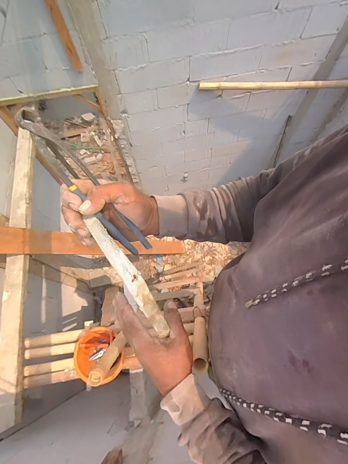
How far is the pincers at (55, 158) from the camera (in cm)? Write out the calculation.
Opposite edges: (18, 109), (137, 252)
True size ≈ 25.8 cm
Apparent size = sqrt((137 - 18)^2 + (252 - 109)^2) = 186 px
Focal length ≈ 220 px
Depth = focal length * true size / apparent size = 220 * 25.8 / 186 = 30.5 cm
